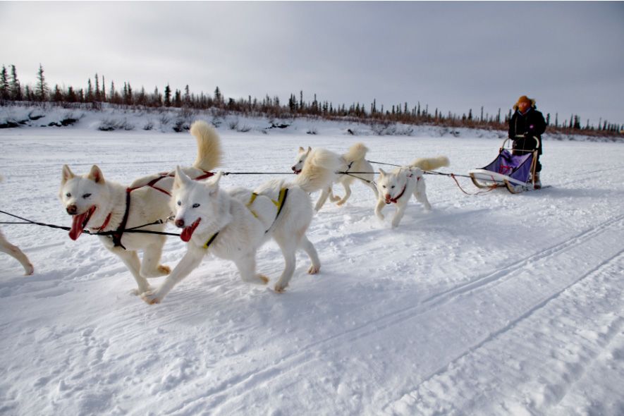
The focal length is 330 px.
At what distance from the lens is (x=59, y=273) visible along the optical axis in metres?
2.96

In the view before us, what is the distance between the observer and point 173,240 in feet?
12.6

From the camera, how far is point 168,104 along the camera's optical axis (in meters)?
30.6

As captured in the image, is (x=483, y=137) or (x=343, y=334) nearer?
(x=343, y=334)

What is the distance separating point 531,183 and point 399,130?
73.8 ft

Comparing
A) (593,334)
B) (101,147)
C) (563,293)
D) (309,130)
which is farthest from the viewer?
(309,130)

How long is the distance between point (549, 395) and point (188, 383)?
183cm

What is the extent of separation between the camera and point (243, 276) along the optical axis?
2.55 meters

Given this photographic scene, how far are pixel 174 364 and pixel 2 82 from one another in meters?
43.9

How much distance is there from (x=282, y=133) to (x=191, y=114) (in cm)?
599

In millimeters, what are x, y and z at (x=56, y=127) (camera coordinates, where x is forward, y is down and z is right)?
(15406, -3737, -11814)

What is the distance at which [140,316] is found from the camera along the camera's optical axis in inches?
93.0

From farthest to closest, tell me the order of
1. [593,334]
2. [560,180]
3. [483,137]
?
1. [483,137]
2. [560,180]
3. [593,334]

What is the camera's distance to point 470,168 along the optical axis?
32.5 ft

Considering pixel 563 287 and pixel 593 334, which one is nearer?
pixel 593 334

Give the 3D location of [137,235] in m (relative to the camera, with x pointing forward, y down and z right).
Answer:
(2.61, 0.21, -1.37)

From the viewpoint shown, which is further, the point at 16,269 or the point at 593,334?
the point at 16,269

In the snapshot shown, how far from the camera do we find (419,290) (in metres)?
2.71

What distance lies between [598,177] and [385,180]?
728 centimetres

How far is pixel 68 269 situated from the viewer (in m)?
3.03

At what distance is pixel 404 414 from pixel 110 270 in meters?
2.77

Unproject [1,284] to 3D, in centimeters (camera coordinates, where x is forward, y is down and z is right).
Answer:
(272, 63, -254)

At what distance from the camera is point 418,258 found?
3365 millimetres
